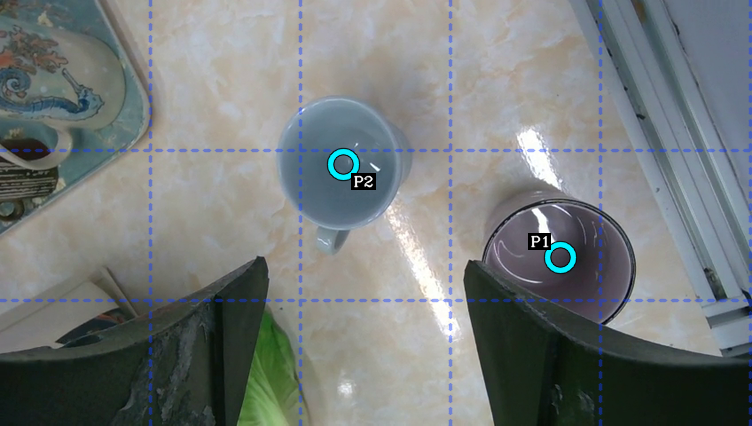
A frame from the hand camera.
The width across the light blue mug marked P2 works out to 85 mm.
